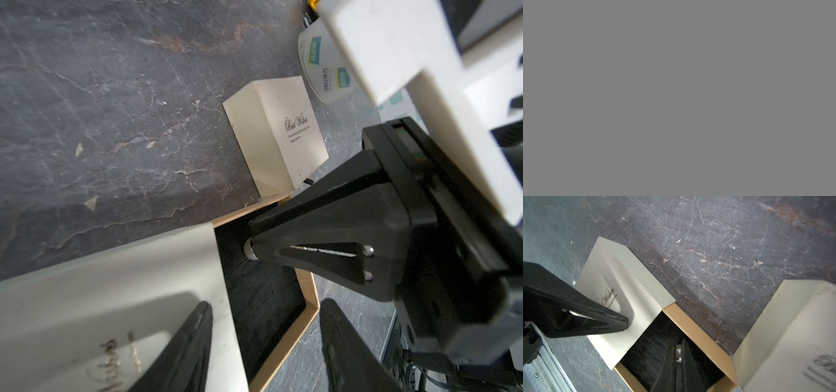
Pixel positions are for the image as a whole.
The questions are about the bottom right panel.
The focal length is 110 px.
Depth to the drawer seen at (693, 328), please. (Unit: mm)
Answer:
105
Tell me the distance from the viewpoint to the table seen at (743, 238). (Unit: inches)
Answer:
3.9
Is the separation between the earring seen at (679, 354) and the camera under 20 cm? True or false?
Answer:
True.
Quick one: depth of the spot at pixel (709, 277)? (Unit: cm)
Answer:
11.1
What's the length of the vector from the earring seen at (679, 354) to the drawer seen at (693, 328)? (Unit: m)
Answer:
0.026
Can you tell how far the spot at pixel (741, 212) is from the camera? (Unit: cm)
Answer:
9.7
